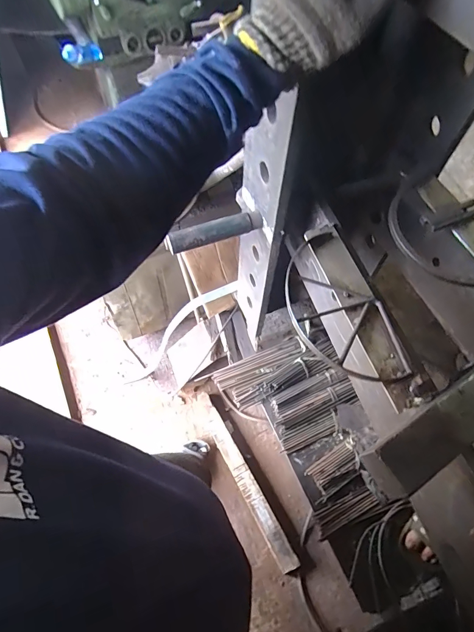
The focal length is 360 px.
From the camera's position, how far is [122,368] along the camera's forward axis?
1435mm

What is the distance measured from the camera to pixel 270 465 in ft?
4.204

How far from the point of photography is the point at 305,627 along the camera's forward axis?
1.063 metres

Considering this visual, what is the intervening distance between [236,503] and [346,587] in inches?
16.22

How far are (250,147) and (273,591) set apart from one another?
123.7 centimetres

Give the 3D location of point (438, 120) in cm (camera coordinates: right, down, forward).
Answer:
(32.1, -31.1, 57.0)

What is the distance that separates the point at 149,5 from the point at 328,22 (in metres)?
1.761

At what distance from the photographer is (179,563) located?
0.481 metres

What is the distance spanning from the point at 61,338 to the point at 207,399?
651mm

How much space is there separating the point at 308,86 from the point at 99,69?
6.378ft

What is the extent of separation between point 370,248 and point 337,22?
586mm

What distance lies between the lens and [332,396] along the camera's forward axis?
3.228 ft

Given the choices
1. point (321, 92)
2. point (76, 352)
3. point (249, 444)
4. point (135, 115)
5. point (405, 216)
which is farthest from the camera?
point (76, 352)

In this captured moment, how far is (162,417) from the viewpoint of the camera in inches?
53.92

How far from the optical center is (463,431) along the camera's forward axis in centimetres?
36.2

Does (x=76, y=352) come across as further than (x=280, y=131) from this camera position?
Yes

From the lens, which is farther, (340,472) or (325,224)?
(340,472)

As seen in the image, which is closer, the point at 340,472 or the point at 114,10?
the point at 340,472

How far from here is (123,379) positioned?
1427 millimetres

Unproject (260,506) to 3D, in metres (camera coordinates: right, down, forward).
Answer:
(0.077, 0.625, 1.178)

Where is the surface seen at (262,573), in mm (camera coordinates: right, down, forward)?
(79, 807, 1123)

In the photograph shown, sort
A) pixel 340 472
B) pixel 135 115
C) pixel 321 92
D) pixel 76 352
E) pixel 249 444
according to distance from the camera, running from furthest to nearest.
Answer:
1. pixel 76 352
2. pixel 249 444
3. pixel 340 472
4. pixel 321 92
5. pixel 135 115

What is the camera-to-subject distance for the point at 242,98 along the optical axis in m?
0.291
